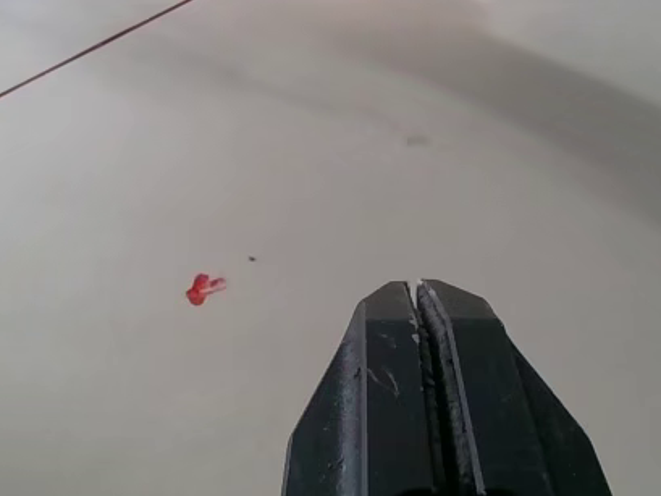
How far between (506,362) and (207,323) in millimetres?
153

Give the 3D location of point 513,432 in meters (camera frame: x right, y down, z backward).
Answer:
(0.018, 0.019, -0.062)

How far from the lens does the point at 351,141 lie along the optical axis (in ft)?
0.90

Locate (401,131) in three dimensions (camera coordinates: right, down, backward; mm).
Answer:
(32, -52, -283)

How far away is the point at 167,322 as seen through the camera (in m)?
0.21

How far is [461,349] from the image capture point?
71 mm

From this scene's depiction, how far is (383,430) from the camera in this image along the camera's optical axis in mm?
63

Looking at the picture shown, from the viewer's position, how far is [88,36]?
31.8cm

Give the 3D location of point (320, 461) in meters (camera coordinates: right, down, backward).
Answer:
(-0.001, 0.022, -0.063)

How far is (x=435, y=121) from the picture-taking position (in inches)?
11.46

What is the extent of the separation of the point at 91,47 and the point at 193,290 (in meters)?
0.16

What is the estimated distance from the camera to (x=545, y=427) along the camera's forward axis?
0.06 metres

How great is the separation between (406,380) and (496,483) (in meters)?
0.01

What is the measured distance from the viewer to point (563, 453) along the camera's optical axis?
62mm

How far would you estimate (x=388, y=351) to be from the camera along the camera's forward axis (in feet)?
0.24
